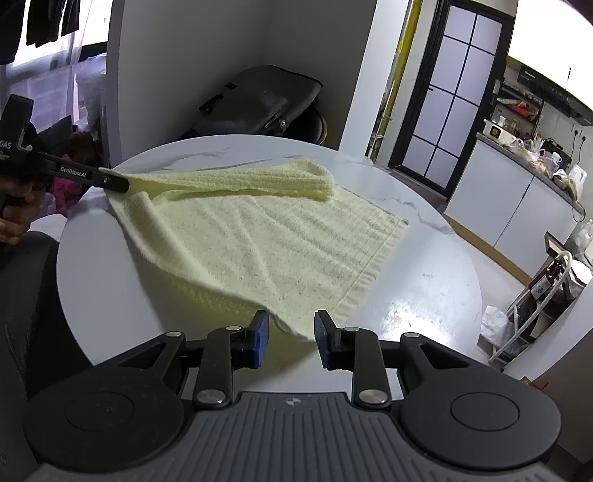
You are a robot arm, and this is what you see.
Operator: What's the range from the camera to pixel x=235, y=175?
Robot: Approximately 363 mm.
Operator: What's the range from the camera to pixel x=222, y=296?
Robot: Approximately 197 mm.
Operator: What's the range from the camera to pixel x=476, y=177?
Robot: Approximately 1584 mm.
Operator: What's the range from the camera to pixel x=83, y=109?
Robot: Approximately 1377 mm.
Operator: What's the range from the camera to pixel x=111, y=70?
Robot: Approximately 633 mm.
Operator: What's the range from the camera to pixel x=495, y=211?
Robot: Approximately 1575 mm.
